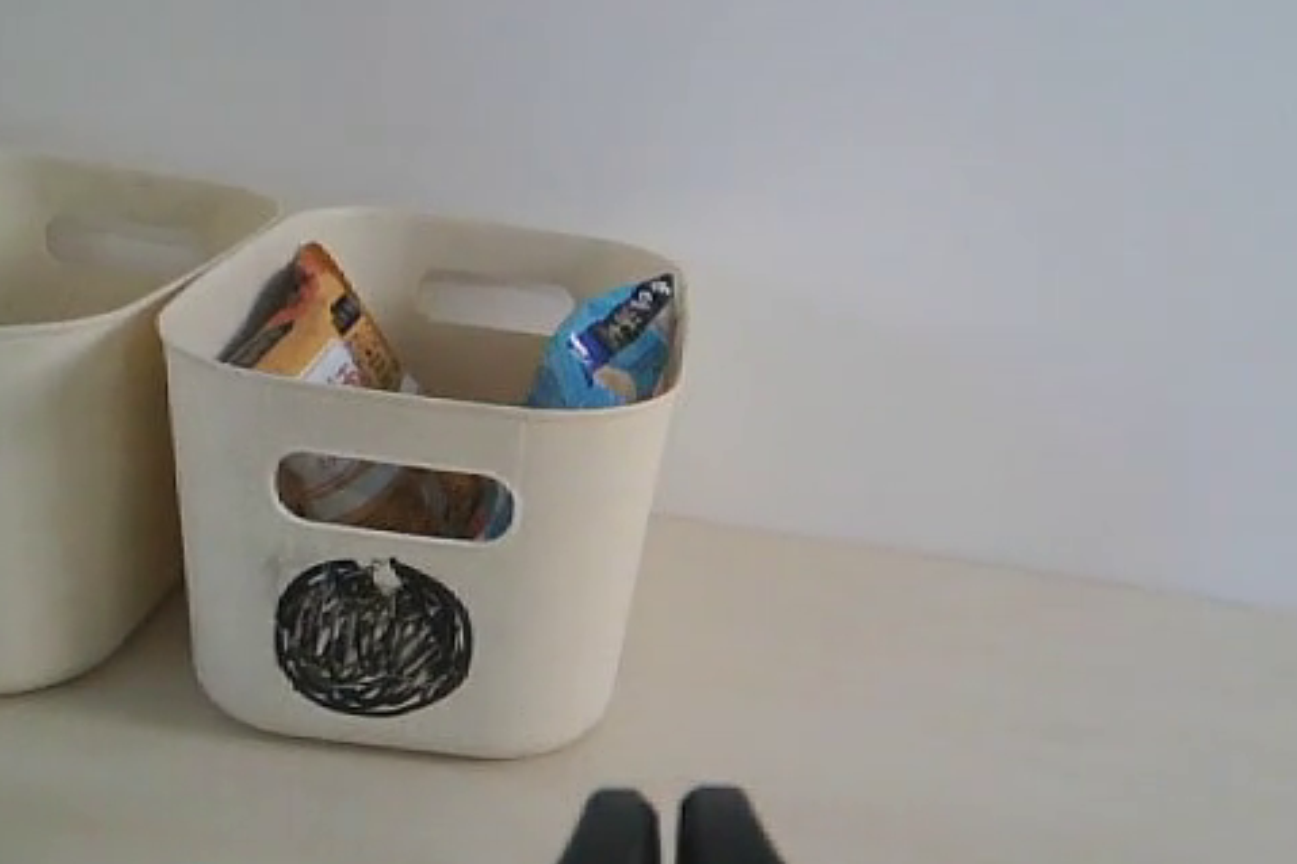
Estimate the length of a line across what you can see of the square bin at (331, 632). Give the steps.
Actual size ≈ 15.7 cm
Edge pixels: (176, 449), (648, 515)
Size in pixels = √((648 - 176)² + (515 - 449)²) = 477 px
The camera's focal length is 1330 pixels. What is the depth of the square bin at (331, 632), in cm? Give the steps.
Depth = focal length × actual size / size in pixels = 1330 × 15.7 / 477 = 43.8 cm
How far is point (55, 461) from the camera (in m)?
0.450
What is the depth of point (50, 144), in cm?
64.7
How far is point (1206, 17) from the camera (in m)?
0.580
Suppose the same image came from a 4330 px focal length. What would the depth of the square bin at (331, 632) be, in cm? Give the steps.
Depth = focal length × actual size / size in pixels = 4330 × 15.7 / 477 = 142.5 cm
